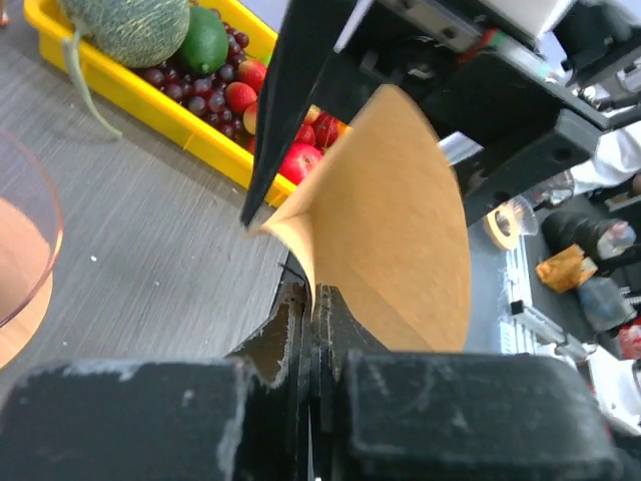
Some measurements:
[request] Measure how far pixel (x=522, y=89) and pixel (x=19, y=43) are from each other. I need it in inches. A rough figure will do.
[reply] 19
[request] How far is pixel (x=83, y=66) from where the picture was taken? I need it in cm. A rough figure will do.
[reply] 40
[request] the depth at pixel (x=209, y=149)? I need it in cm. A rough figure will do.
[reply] 46
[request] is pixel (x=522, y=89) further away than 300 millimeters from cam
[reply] no
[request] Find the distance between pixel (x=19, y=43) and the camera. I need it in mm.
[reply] 404
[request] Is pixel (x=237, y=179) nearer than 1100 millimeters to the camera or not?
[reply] yes
